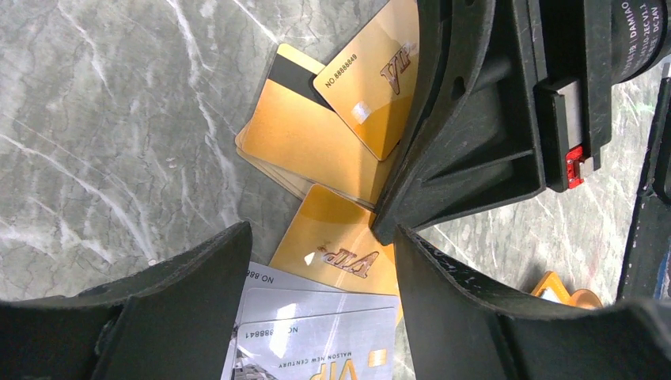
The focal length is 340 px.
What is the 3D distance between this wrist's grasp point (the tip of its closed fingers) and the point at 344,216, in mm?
24

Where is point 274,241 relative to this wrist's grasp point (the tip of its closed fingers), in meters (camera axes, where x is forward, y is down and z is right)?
(0.011, 0.006, -0.022)

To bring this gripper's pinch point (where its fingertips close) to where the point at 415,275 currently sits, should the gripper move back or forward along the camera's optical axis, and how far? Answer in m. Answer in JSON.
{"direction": "back", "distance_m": 0.039}

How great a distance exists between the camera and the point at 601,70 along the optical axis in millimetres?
123

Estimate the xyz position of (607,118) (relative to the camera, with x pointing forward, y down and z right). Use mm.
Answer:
(134, -29, 108)

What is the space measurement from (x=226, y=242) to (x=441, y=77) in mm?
112

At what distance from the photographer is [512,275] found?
24.0 centimetres

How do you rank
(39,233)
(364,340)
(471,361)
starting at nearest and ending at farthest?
1. (471,361)
2. (39,233)
3. (364,340)

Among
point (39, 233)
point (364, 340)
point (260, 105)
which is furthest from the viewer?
point (364, 340)

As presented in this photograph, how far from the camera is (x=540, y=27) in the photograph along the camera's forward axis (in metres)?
0.12

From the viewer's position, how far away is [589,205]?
283 mm

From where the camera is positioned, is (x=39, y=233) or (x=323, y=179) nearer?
(x=39, y=233)

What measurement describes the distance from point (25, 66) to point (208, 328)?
110 millimetres

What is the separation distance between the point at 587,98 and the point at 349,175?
10.3 cm

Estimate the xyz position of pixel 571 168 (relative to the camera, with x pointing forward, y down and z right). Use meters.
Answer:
(0.145, -0.010, 0.102)

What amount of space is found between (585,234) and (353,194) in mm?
229

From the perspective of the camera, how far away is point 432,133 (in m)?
0.15

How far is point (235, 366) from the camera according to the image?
148 millimetres

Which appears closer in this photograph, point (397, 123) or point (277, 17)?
point (277, 17)

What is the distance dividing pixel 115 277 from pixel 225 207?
4.9cm

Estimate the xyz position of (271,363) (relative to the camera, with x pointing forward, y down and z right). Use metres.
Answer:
(0.156, 0.079, -0.029)

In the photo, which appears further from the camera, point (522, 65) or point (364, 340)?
point (364, 340)

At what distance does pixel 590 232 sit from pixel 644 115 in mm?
137

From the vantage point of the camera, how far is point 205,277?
99mm

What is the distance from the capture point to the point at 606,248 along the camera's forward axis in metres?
0.30

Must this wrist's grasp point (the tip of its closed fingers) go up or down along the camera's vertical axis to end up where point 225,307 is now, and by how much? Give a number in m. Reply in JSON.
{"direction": "down", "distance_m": 0.023}

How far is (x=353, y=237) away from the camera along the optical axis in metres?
0.17
